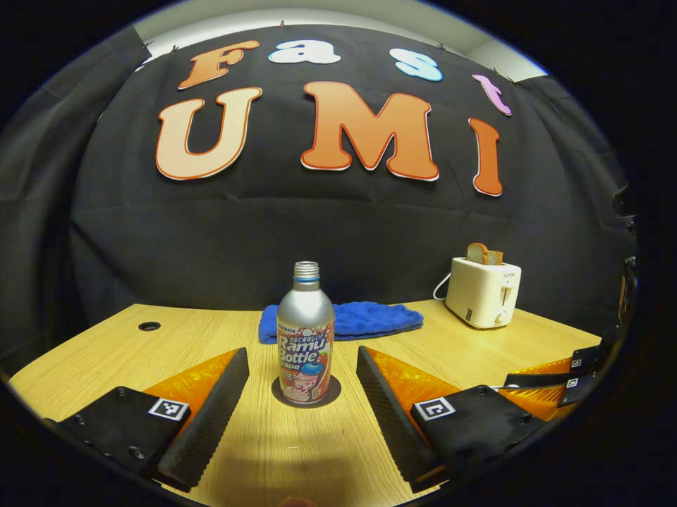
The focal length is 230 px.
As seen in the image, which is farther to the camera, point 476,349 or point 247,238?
point 247,238

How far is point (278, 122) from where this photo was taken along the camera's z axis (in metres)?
0.443

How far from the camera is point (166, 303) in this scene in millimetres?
460

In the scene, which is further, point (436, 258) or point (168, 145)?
point (436, 258)

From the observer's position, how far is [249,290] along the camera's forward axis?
50.4cm

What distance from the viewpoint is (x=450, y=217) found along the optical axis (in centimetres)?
59.0

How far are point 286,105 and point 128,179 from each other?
48.5 cm

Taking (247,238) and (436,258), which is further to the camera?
(436,258)

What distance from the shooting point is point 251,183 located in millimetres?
451

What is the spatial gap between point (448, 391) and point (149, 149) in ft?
2.484

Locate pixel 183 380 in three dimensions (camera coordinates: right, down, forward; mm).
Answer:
(-78, 78, 80)

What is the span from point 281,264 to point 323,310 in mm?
324

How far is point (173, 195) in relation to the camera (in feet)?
1.360

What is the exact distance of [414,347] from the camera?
374 millimetres

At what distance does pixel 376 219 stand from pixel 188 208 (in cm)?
44.7

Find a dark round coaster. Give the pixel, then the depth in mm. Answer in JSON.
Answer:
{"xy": [331, 395], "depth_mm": 233}

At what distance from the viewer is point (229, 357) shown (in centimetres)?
11.7

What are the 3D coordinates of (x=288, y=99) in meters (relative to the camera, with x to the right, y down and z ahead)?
(-0.104, -0.452, 0.442)
